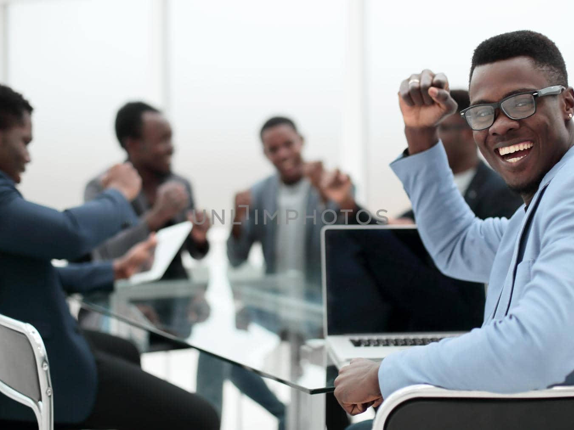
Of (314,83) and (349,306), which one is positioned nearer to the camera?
(349,306)

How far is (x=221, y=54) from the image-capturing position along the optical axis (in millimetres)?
4263

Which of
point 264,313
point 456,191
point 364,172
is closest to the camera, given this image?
point 456,191

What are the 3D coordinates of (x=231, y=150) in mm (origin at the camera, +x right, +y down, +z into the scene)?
(-415, -482, 4400)

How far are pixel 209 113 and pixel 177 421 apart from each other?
125 inches

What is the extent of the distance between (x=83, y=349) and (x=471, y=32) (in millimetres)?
1606

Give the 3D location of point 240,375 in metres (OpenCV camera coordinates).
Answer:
(-0.20, 0.67, 2.45)

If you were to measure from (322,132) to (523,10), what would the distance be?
7.13ft

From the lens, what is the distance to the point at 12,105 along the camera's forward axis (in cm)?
153

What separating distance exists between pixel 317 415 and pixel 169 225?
1.58 metres

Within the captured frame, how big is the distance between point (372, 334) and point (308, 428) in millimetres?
343

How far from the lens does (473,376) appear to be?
2.47 ft

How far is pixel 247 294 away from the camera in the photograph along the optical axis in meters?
2.34

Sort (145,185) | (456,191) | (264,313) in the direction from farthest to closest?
(145,185) → (264,313) → (456,191)

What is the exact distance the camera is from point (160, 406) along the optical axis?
152cm

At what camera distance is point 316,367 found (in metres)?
1.29

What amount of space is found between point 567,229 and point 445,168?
1.69ft

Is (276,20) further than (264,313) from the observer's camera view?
Yes

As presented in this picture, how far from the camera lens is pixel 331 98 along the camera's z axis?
4015 millimetres

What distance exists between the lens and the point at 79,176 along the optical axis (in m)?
4.04

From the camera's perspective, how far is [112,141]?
430 cm

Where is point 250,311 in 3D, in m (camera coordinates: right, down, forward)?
(-0.12, 0.33, 2.02)

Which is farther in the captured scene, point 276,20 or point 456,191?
point 276,20
